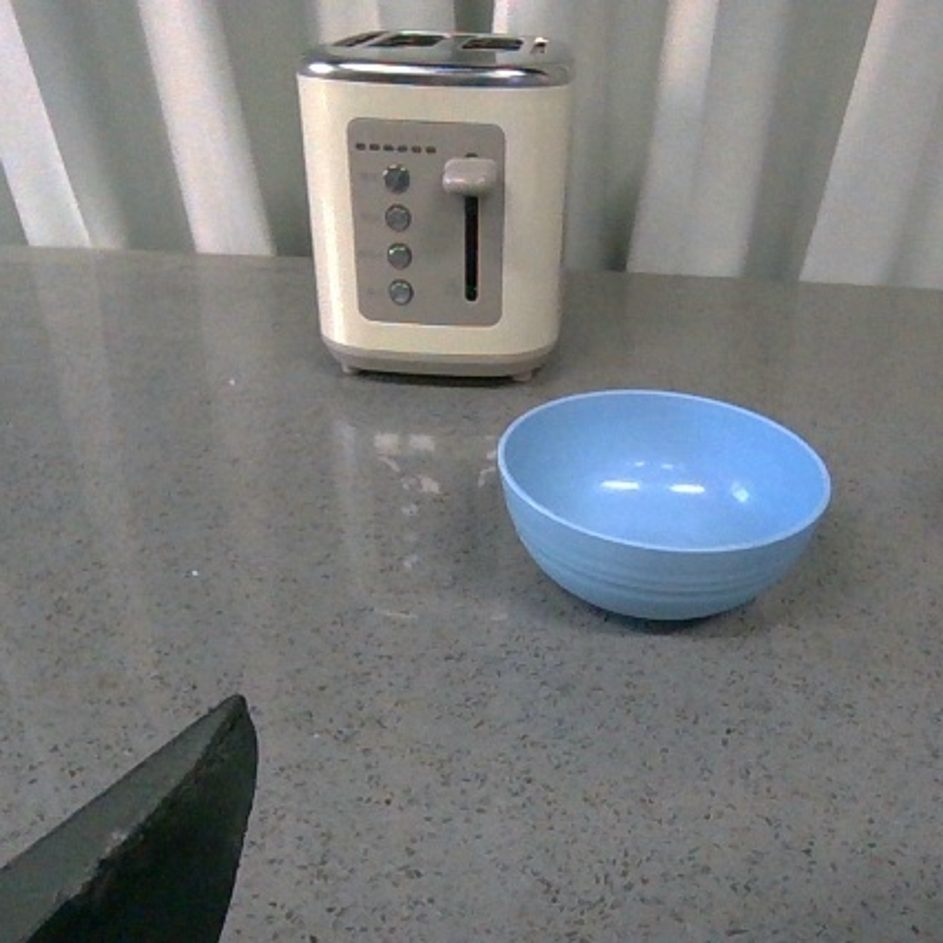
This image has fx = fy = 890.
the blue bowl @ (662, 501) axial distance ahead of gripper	30.2 cm.
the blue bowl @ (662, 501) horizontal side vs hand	Right.
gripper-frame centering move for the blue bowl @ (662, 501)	5.4 cm right and 12.6 cm down.
